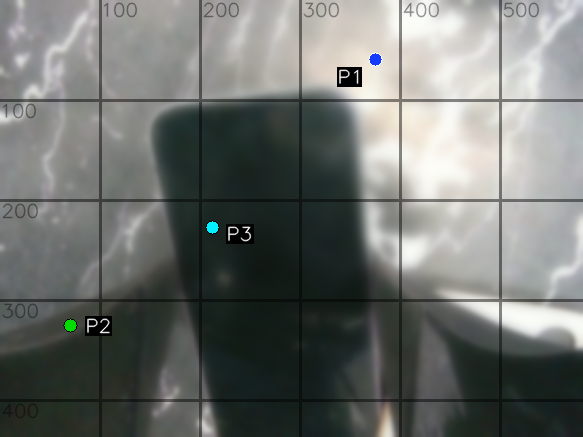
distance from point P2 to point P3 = 2.8 inches
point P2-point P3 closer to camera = Point P2
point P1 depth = 5.4 inches
